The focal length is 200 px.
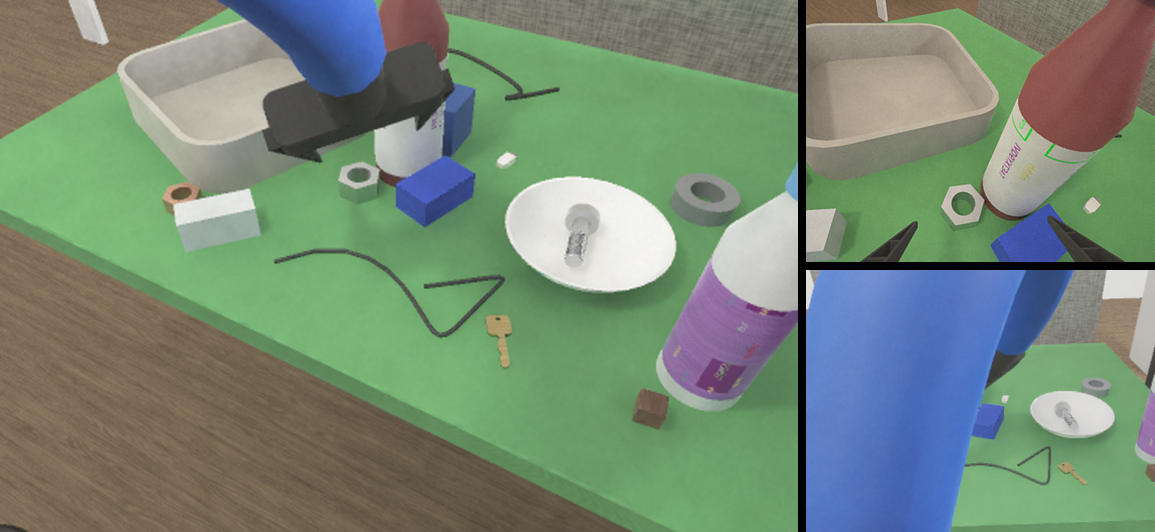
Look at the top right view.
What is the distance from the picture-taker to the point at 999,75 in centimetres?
40.9

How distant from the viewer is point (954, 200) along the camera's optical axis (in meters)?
0.223

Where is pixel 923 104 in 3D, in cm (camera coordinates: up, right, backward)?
(3.9, -8.6, -30.6)

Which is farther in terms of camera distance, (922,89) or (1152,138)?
(1152,138)

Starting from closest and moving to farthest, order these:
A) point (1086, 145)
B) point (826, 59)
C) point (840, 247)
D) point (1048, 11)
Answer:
point (1086, 145)
point (840, 247)
point (826, 59)
point (1048, 11)

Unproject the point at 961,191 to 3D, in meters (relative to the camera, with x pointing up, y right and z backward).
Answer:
(-0.063, -0.020, -0.212)

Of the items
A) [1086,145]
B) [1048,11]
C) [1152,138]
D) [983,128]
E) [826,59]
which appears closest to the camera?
[1086,145]

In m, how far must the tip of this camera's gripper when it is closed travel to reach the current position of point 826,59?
0.351

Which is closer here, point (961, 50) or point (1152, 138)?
point (961, 50)

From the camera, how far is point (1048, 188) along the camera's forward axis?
0.165m

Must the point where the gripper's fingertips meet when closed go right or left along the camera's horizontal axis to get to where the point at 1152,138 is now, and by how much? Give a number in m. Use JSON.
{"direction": "right", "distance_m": 0.315}

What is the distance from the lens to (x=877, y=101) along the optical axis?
292 mm

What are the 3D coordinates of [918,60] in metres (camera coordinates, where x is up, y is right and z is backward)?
(0.131, -0.115, -0.379)

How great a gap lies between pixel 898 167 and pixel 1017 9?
1.891ft

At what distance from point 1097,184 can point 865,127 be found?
12.50 inches

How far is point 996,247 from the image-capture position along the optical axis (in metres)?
0.190

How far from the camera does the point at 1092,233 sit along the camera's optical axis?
233 millimetres

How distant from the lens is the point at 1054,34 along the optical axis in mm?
570

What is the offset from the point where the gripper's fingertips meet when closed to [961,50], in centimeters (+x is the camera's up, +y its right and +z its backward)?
(19.0, -3.3, -18.9)

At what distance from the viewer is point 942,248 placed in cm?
19.3

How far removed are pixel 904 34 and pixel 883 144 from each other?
9.35 inches

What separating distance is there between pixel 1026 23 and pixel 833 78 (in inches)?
20.58

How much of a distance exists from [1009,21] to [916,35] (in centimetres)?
37.9

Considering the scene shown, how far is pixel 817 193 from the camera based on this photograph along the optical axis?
0.660 feet

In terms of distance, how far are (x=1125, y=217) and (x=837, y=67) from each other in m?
0.461

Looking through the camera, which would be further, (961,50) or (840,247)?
(961,50)

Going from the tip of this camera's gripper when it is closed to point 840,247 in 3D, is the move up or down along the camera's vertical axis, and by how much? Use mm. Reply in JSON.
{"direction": "down", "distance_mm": 39}
